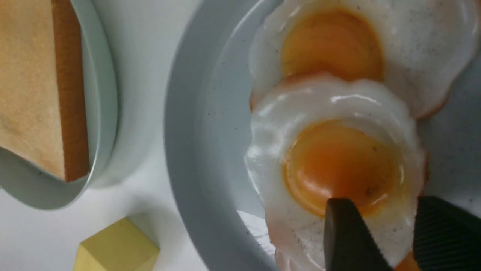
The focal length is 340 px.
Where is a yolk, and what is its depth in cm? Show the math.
Position in the image: (339, 165)
Opposite edges: (290, 148), (387, 197)
Apparent span = √((387 − 290)² + (197 − 148)²) = 109 px
Real span ≈ 3.9 cm
Distance = focal length × real span / apparent span = 340 × 3.9 / 109 = 12.2 cm
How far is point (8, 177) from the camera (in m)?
0.27
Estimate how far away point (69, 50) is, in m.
0.20
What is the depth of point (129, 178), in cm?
22.3
